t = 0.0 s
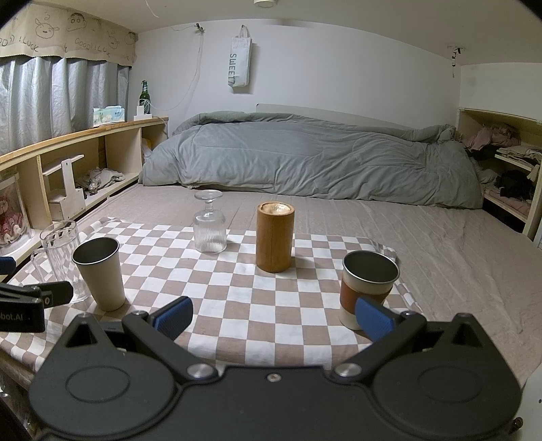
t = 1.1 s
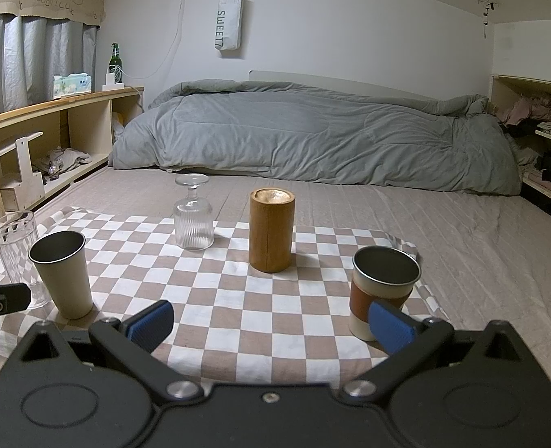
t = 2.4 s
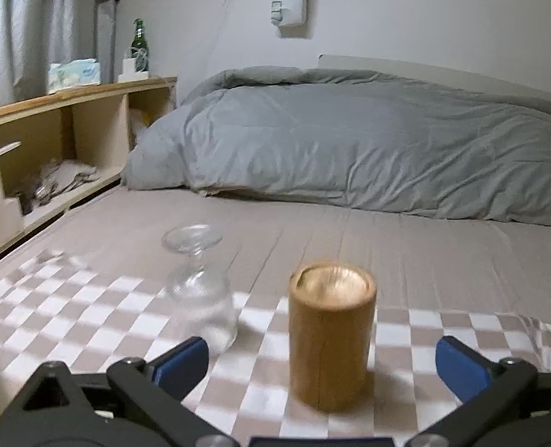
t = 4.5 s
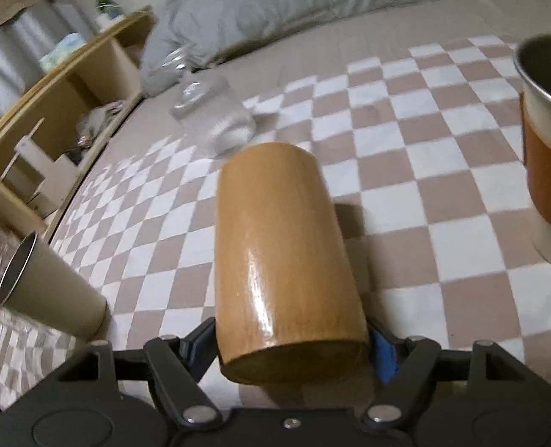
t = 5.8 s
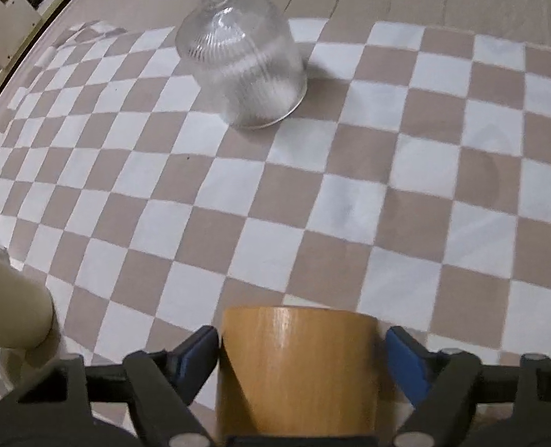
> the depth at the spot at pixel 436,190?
20.5 centimeters
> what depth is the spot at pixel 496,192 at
19.3 centimeters
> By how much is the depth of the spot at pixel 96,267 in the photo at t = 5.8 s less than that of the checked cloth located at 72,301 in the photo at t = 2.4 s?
18.4 centimeters
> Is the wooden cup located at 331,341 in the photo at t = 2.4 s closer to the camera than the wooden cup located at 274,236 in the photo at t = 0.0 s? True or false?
true
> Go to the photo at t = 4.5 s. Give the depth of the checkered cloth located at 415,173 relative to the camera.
20.0 centimeters
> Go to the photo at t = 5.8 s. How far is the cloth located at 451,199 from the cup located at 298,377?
14.0 centimeters
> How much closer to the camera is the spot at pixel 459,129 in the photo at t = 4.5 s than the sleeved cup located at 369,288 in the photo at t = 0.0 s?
9.9 centimeters
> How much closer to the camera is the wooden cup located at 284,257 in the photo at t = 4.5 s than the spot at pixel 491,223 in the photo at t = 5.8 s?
7.0 centimeters
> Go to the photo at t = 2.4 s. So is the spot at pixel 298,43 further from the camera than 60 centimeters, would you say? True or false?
true
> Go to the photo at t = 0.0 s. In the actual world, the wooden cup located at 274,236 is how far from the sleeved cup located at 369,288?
19.9 centimeters
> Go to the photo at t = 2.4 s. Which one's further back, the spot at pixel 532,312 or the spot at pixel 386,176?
the spot at pixel 386,176
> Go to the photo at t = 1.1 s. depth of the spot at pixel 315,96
130.1 centimeters
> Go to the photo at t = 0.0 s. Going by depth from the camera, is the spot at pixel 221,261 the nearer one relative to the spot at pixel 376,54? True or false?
true
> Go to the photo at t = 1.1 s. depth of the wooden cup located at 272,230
44.7 centimeters
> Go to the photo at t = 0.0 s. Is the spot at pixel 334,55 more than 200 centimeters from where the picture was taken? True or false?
false
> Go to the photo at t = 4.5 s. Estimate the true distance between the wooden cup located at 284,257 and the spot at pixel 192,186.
23.4 centimeters
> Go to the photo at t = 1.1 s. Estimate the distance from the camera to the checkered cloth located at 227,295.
41.8 centimeters
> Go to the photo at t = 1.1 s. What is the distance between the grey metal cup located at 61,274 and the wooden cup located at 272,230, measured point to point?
29.9 centimeters
